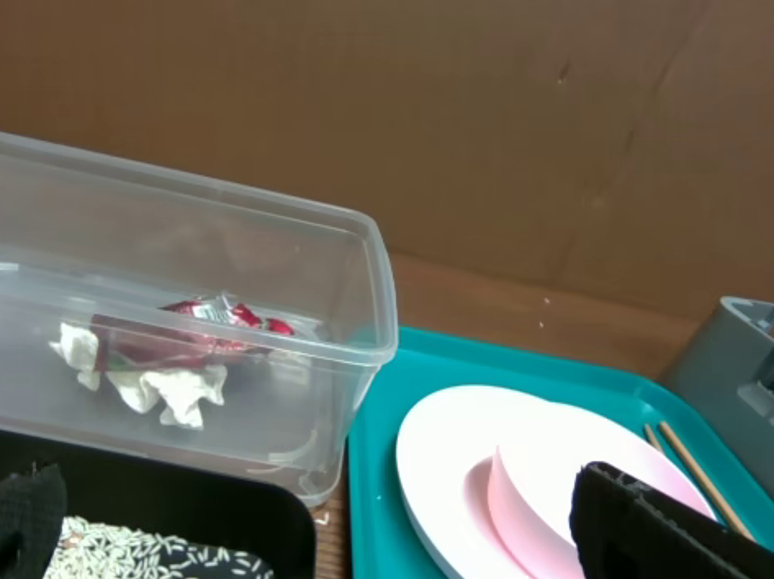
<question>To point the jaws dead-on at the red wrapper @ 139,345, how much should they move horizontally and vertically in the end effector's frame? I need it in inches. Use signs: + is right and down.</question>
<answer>(-3.6, 2.6)</answer>
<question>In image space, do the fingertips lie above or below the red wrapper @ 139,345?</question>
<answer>below</answer>
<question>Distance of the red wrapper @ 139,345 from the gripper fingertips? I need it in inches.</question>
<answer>7.6</answer>
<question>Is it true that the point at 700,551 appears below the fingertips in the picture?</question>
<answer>yes</answer>
